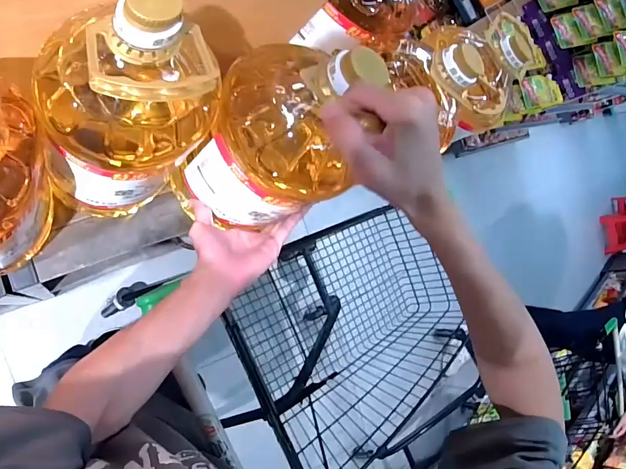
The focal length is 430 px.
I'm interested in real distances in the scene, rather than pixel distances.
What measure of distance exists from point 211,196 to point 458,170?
1.95 meters

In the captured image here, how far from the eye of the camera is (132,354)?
1.189ft

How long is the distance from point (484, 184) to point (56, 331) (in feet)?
7.33

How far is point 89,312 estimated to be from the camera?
46.72 inches

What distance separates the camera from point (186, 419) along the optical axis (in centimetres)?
51.9

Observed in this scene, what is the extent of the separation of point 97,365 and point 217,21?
0.42m

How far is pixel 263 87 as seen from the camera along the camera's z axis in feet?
1.28

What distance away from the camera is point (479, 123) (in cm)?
67.5

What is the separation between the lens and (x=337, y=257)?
129.1cm

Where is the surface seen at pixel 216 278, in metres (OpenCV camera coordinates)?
(-0.104, 0.047, 0.453)

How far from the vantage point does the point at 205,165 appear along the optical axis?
46.0 cm

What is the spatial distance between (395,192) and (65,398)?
0.33m

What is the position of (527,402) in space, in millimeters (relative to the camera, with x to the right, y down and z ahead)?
(191, 129, 311)

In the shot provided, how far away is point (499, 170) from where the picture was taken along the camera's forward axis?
8.018ft

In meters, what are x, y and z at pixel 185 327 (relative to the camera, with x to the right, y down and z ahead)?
(-0.127, 0.094, 0.411)

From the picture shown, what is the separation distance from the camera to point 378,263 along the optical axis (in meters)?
1.31

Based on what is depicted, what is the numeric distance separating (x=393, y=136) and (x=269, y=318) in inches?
35.51
